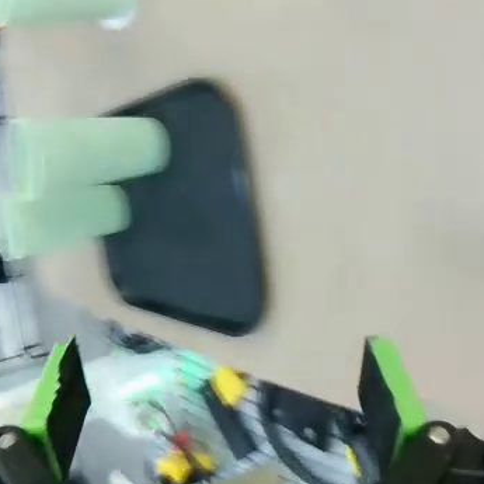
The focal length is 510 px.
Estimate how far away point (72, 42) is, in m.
0.732
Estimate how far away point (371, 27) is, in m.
0.343
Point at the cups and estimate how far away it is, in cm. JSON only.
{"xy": [86, 150], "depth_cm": 50.3}
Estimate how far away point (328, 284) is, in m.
0.421
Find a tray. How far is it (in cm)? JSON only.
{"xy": [190, 215], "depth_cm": 55.9}
